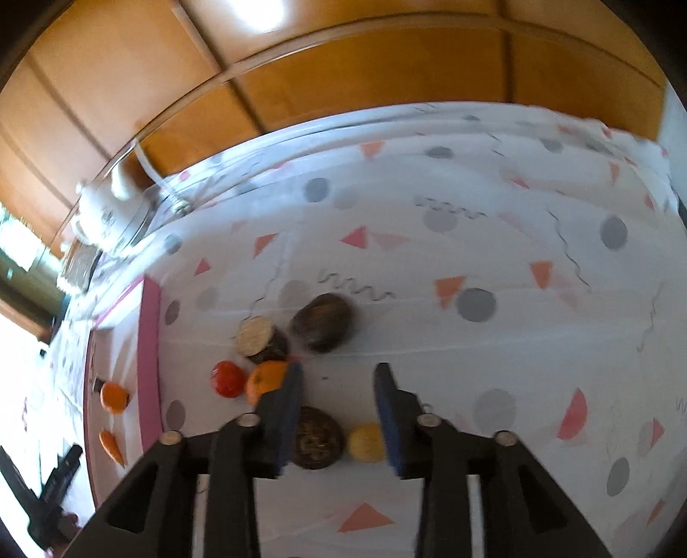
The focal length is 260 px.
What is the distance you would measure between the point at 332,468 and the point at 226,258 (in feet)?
0.769

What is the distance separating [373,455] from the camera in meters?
0.133

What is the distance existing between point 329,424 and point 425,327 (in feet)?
0.298

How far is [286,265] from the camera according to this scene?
0.241 m

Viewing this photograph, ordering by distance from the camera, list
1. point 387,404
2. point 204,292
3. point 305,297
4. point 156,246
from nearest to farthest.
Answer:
1. point 387,404
2. point 305,297
3. point 204,292
4. point 156,246

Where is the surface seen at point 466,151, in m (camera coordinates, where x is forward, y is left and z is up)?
(0.213, -0.131, 0.150)

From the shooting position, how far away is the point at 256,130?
0.346 m

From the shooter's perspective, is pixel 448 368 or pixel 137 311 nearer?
pixel 448 368

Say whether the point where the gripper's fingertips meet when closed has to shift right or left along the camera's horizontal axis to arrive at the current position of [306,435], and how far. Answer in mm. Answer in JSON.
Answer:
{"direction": "left", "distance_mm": 20}

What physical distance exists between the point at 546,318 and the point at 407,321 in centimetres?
10.8

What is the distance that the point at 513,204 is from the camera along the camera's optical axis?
7.32 inches

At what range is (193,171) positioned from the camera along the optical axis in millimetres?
385

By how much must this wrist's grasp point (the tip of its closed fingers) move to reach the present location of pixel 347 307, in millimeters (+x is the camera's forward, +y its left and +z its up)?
(55, -6, 31)

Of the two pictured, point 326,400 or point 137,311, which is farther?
point 137,311

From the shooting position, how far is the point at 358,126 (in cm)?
28.6

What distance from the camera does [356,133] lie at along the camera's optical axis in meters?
0.284

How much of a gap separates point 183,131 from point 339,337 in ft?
1.470

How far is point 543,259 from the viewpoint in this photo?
6.49 inches

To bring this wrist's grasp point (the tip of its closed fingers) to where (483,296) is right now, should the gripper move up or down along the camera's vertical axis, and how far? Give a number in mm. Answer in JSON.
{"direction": "up", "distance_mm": 39}

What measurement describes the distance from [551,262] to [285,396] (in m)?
0.215

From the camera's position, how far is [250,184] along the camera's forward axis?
0.285m

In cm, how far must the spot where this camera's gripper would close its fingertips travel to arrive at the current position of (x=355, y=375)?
5.1

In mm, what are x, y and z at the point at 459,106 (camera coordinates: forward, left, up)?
(255, -164, 259)

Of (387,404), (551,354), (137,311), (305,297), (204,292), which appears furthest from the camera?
(137,311)

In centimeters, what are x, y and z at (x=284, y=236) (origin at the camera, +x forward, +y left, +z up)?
(26.0, 5.4, 6.4)

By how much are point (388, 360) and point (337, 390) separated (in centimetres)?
4.1

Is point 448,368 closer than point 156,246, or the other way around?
point 448,368
